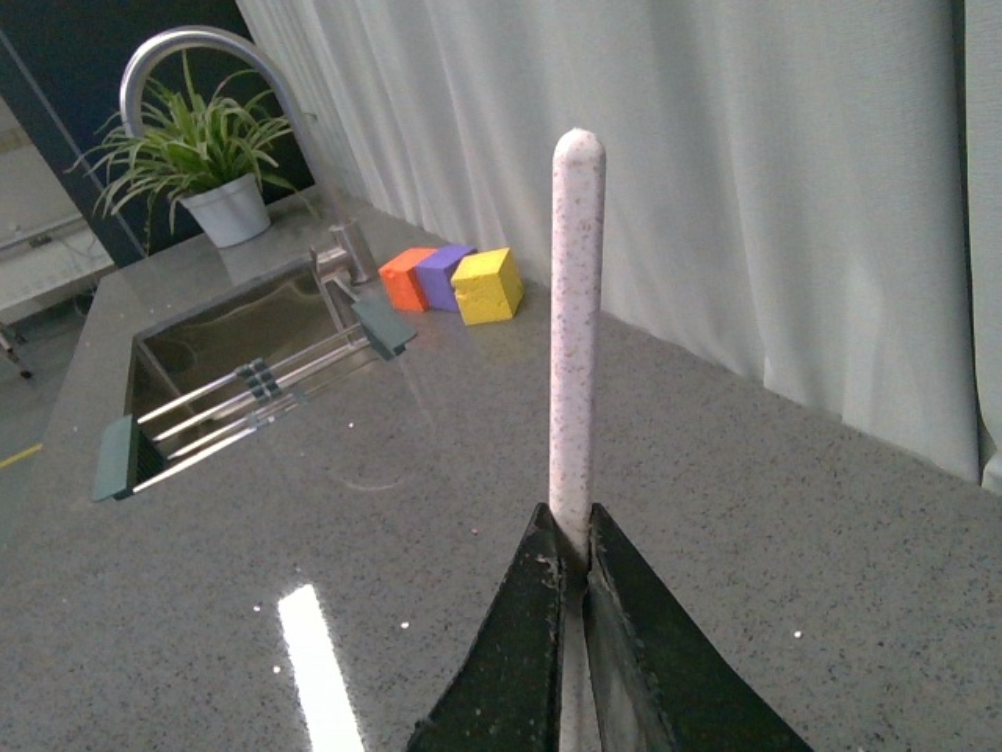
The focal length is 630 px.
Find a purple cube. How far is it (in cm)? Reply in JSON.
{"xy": [436, 270], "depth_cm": 71.7}
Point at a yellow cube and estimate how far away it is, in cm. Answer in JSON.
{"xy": [489, 289], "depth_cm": 67.6}
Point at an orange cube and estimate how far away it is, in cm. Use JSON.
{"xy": [398, 273], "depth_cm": 75.5}
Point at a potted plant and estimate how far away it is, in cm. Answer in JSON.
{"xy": [199, 155], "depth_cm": 117.5}
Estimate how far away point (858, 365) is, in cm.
40.3
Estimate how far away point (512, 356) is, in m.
0.631
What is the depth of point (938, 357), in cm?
35.0
